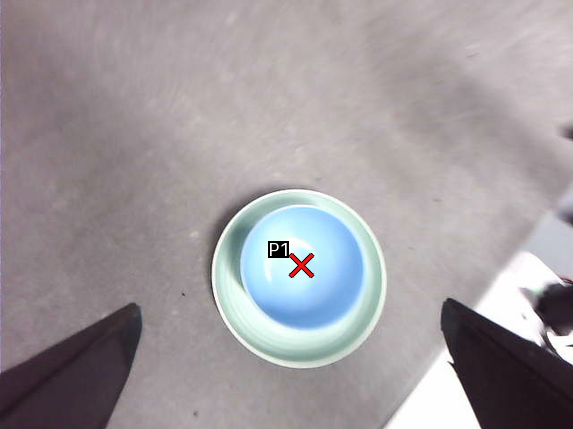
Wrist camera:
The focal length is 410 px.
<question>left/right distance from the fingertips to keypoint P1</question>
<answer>right: 0.9 cm</answer>
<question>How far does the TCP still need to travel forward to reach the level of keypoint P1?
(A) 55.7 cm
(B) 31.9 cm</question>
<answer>(B)</answer>
